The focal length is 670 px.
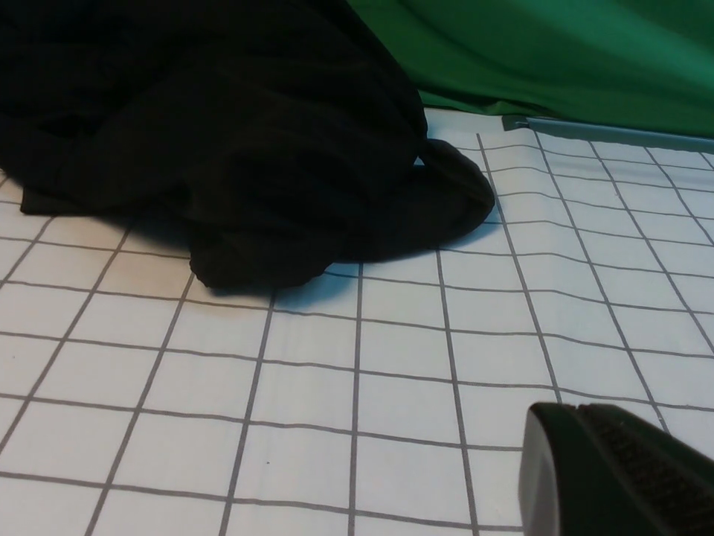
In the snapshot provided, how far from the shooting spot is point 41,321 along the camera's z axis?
1.097ft

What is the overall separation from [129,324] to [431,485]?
170 millimetres

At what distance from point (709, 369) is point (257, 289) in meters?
0.244

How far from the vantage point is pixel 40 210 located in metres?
0.413

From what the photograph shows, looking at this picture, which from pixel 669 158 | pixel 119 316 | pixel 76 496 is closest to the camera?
pixel 76 496

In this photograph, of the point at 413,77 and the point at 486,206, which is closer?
the point at 486,206

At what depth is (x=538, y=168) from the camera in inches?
20.86

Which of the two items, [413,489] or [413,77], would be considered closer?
[413,489]

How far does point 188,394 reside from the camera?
304 millimetres

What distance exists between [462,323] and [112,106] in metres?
0.275

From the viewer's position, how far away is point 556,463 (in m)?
0.097

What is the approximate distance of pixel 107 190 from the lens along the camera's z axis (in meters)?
0.385

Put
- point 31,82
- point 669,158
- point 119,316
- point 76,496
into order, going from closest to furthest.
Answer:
point 76,496 → point 119,316 → point 31,82 → point 669,158

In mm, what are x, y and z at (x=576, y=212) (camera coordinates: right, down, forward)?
(154, -39, 483)

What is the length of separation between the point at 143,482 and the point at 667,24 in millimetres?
550

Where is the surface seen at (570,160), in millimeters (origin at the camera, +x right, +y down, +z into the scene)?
(170, -86, 550)

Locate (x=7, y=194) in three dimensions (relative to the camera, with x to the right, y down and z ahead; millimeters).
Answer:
(-227, -48, 428)

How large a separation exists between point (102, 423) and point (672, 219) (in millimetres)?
406

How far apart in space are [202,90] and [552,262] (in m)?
0.239

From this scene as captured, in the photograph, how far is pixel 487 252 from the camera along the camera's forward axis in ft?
1.410

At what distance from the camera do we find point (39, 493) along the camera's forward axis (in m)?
0.255

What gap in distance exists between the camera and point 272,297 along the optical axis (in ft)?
1.211

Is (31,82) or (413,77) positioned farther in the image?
(413,77)
